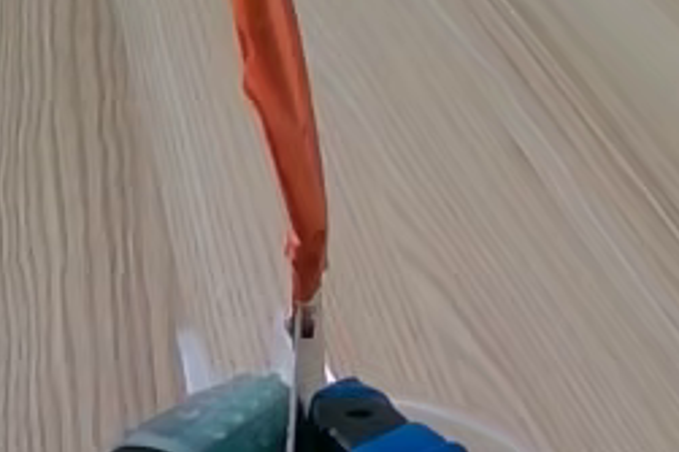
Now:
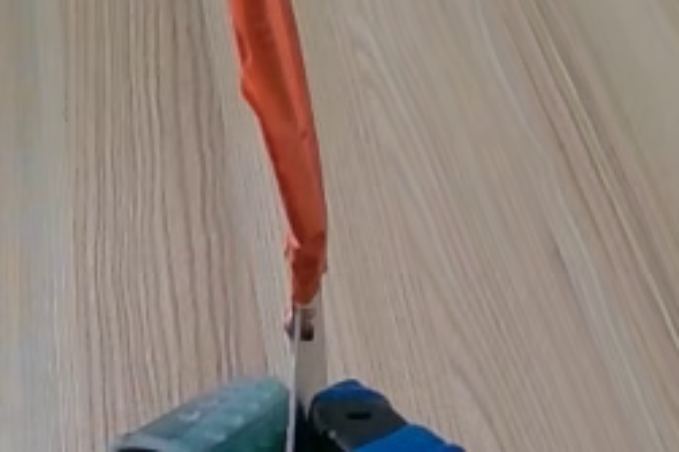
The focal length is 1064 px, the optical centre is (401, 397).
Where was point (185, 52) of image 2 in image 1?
[87, 2]
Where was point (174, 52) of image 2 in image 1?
[74, 2]
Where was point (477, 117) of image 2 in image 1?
[416, 45]
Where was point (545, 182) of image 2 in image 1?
[497, 95]
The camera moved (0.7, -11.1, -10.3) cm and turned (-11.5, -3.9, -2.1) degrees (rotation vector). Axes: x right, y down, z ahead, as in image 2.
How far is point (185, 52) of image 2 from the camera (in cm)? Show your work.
Match in image 1: (87, 2)
Lens distortion: small
Without the rotation = (87, 2) rotated by (11.5, 3.9, 2.1) degrees = (156, -266)
Disparity in y = -266 - 52 = -318 px
Pixels from centre = -266 - 397 = -663 px
Depth = (focal length * move down - pixels from centre * move ahead) / disparity = (1064 * (-11.1) - (-663) * (-10.3)) / (-318) = (-11810.4 - 6828.9) / (-318) = -18639.3 / (-318) = 58.6 cm
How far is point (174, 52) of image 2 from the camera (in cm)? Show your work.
Match in image 1: (74, 2)
Lens distortion: small
Without the rotation = (74, 2) rotated by (11.5, 3.9, 2.1) degrees = (142, -266)
Disparity in y = -266 - 52 = -318 px
Pixels from centre = -266 - 397 = -663 px
Depth = (focal length * move down - pixels from centre * move ahead) / disparity = (1064 * (-11.1) - (-663) * (-10.3)) / (-318) = (-11810.4 - 6828.9) / (-318) = -18639.3 / (-318) = 58.6 cm
